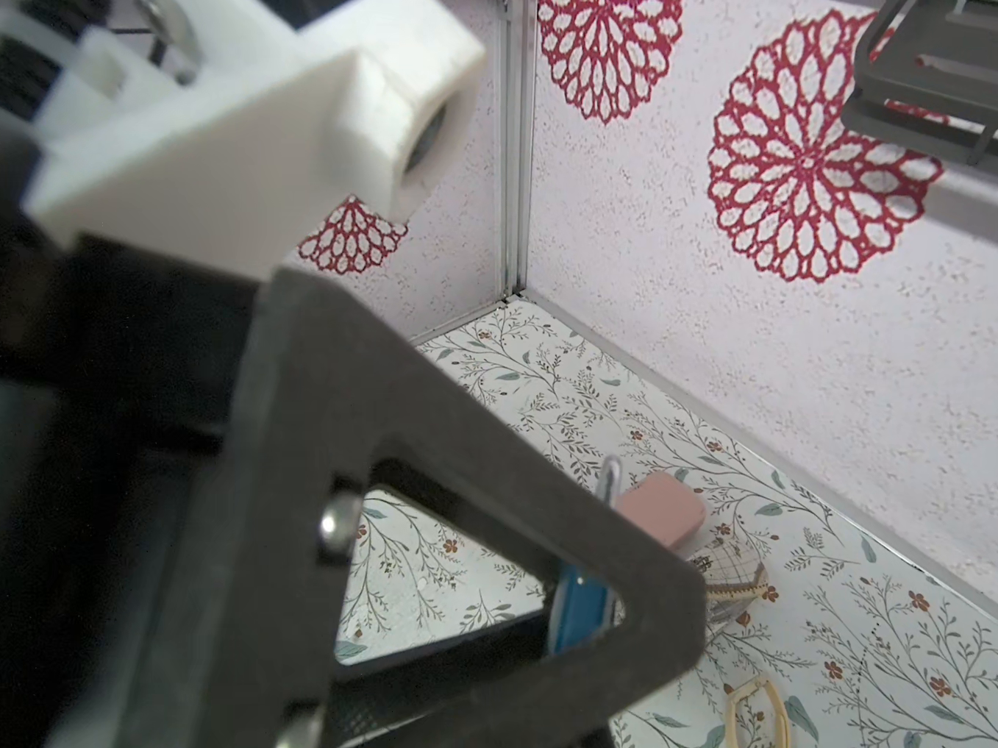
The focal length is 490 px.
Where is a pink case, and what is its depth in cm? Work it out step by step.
Location: (660, 504)
Opposite edges: (635, 486), (695, 531)
Span in the image = √((695 - 635)² + (531 - 486)²) = 75 px
Physical span ≈ 7.0 cm
Distance from the camera = focal length × physical span / span in the image = 490 × 7.0 / 75 = 45.7 cm
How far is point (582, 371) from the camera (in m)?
0.663
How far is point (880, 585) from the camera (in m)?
0.483
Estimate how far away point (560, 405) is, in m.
0.616
